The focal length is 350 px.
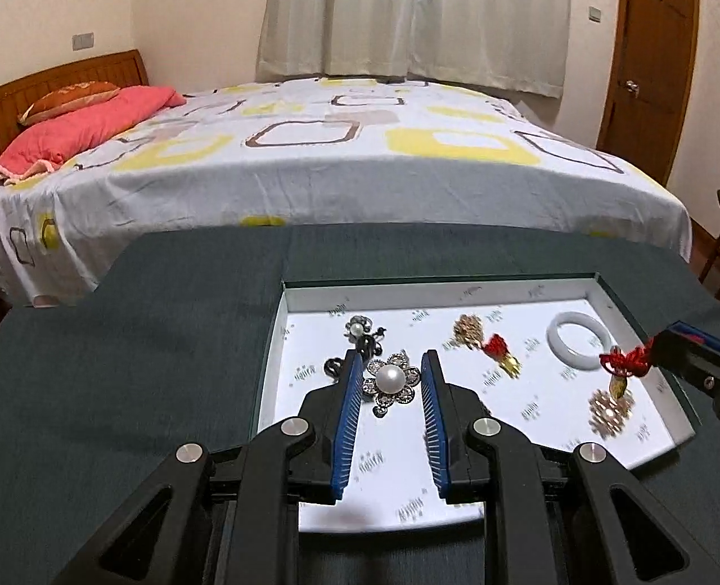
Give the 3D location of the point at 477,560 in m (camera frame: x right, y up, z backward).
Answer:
(0.064, -0.160, -0.151)

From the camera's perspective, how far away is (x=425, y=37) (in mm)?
1369

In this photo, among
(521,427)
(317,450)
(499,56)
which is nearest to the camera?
(317,450)

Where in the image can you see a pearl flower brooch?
(391, 379)

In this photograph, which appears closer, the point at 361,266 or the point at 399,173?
the point at 361,266

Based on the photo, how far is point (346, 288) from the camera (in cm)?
30.7

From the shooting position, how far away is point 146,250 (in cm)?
45.1

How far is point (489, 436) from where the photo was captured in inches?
2.83

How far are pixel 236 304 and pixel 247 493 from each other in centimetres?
29.5

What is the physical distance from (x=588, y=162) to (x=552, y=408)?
1.784 feet

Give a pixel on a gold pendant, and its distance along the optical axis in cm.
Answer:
(609, 407), 21.5 cm

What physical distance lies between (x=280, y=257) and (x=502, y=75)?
66.12 inches

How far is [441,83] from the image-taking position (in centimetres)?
151.3

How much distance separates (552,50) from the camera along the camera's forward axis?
1.305m

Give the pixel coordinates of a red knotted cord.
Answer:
(626,363)

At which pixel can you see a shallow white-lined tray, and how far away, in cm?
(302, 300), 31.2 cm

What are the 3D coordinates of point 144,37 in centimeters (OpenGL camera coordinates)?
(-134.5, 146.8, -133.7)

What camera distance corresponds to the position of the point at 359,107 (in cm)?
85.0

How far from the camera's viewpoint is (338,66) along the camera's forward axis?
1469 mm

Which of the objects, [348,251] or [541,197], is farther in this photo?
[541,197]

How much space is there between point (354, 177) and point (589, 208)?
15.29 inches
